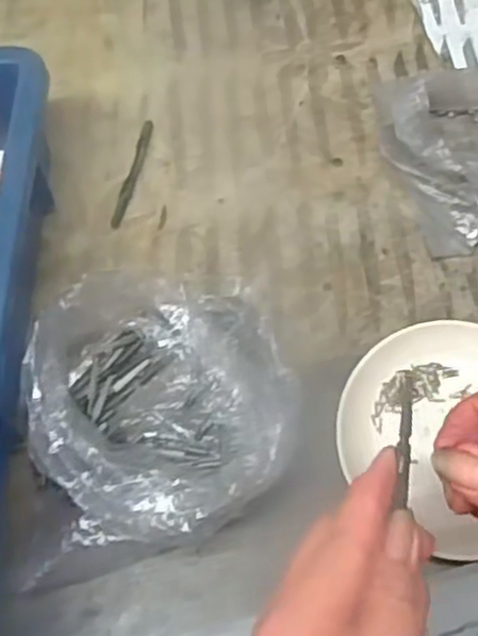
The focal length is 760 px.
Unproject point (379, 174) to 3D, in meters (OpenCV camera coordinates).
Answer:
(0.092, -0.094, 0.480)

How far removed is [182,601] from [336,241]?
8.30 inches

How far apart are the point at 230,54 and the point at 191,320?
0.23 meters

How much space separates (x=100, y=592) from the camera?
1.300 feet

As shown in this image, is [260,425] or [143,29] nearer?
[260,425]

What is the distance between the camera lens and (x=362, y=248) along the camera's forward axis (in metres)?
0.46

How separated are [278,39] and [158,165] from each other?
0.441 feet

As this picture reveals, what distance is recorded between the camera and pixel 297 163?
484mm

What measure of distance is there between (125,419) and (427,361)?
16.6cm

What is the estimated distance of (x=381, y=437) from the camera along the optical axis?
1.329 ft

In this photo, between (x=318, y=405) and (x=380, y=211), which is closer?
(x=318, y=405)

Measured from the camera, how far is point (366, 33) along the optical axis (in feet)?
1.75

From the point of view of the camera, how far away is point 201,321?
411 mm

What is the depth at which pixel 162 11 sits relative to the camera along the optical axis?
55.5 cm

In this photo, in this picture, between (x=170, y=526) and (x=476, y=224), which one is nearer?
(x=170, y=526)

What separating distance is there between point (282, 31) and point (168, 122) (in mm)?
113

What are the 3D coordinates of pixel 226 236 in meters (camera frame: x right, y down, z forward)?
(-0.007, -0.052, 0.470)

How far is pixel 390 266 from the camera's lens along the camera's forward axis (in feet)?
1.48

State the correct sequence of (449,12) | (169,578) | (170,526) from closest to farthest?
(170,526), (169,578), (449,12)

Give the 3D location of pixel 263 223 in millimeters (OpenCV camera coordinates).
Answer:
(16, -60, 471)

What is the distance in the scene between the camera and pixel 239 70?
52.4cm

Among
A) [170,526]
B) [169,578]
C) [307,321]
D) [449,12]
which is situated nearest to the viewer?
[170,526]

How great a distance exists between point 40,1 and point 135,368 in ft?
1.01
